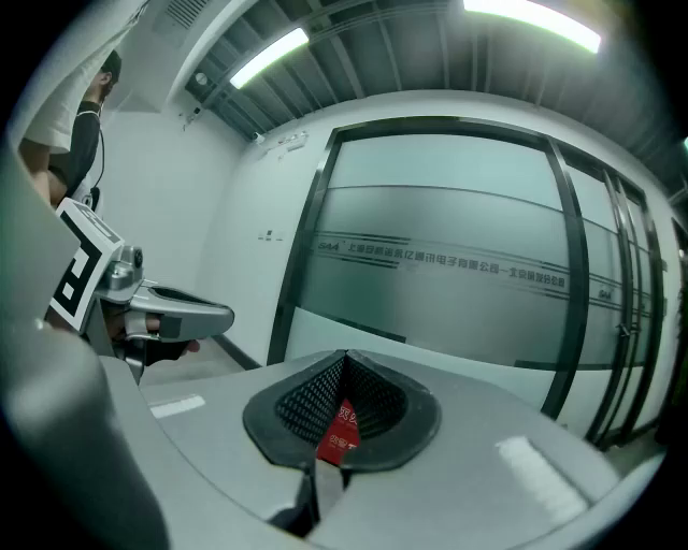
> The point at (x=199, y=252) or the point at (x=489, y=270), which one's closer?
the point at (x=489, y=270)
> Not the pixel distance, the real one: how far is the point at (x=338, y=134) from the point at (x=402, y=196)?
about 1.00 meters
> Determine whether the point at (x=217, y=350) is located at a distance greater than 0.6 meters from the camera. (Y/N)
Y
